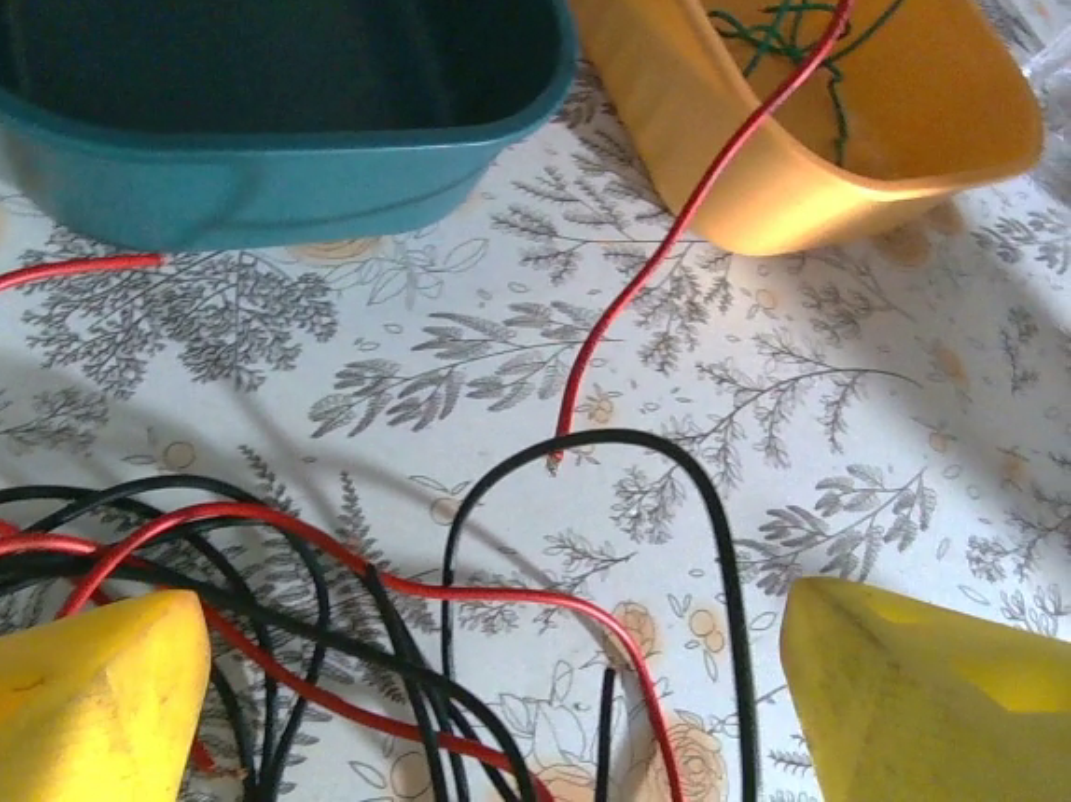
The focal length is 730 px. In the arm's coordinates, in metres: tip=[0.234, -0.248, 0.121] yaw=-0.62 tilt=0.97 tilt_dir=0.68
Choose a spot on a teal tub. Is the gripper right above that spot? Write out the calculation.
Teal tub: pixel (202, 75)
Where the gripper would land: (353, 669)
Offset right in the image: about -0.061 m
Offset up in the image: about 0.176 m
Image right, in the arm's axes = (cos(yaw), sin(yaw)) = (cos(-0.62), sin(-0.62)) = (0.814, -0.581)
Image up, in the arm's axes = (-sin(yaw), cos(yaw)) = (0.581, 0.814)
Move = offset right * image right + offset up * image up = -0.061 * (0.814, -0.581) + 0.176 * (0.581, 0.814) = (0.053, 0.179) m
Target = tip + move = (0.234, -0.248) + (0.053, 0.179) = (0.287, -0.069) m
Length of the move = sqrt(0.053^2 + 0.179^2) = 0.187 m
Lined up (within 0.02 m)? 0.187 >= 0.02, so no
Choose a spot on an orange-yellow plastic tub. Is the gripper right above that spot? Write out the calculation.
Orange-yellow plastic tub: pixel (945, 120)
Where the gripper would land: (353, 669)
Offset right in the image: about 0.239 m
Offset up in the image: about 0.221 m
Image right, in the arm's axes = (cos(yaw), sin(yaw)) = (cos(-0.62), sin(-0.62)) = (0.814, -0.581)
Image up, in the arm's axes = (-sin(yaw), cos(yaw)) = (0.581, 0.814)
Move = offset right * image right + offset up * image up = 0.239 * (0.814, -0.581) + 0.221 * (0.581, 0.814) = (0.323, 0.041) m
Target = tip + move = (0.234, -0.248) + (0.323, 0.041) = (0.557, -0.207) m
Length of the move = sqrt(0.323^2 + 0.041^2) = 0.326 m
Lined up (within 0.02 m)? 0.326 >= 0.02, so no
